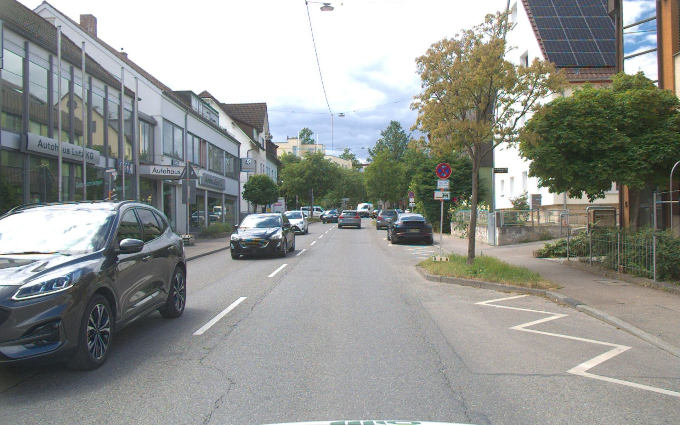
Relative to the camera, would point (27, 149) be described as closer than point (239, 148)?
Yes

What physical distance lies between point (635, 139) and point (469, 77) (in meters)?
4.29

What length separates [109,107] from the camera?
943 inches

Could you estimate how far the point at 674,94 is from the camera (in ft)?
45.3

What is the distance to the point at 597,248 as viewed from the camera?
1354 centimetres

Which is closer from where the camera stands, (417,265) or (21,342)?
(21,342)

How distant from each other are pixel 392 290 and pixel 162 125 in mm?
23654

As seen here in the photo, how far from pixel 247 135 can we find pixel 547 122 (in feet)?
155

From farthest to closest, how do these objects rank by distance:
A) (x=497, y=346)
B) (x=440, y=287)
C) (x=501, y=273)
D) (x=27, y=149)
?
(x=27, y=149) > (x=501, y=273) > (x=440, y=287) > (x=497, y=346)

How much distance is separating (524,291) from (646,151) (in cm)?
474

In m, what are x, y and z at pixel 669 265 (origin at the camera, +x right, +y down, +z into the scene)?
(6.17, 1.02, 10.88)

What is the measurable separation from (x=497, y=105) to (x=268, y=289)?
6.71 meters

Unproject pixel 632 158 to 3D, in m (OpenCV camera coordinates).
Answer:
(6.43, -1.08, 12.84)

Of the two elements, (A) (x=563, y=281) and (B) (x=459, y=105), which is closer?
(A) (x=563, y=281)

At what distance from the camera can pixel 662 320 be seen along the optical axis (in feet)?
24.4

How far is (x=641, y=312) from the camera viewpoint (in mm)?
8042

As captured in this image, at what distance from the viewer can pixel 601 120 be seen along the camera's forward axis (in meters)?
12.8

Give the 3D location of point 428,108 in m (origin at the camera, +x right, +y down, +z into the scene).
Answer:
(1.92, -2.21, 13.21)

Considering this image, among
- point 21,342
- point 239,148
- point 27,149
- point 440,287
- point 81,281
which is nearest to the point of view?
point 21,342

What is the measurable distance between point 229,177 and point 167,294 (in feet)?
128

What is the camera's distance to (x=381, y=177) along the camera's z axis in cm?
5632

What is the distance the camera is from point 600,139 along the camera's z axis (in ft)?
42.4

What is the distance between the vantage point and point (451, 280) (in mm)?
12031
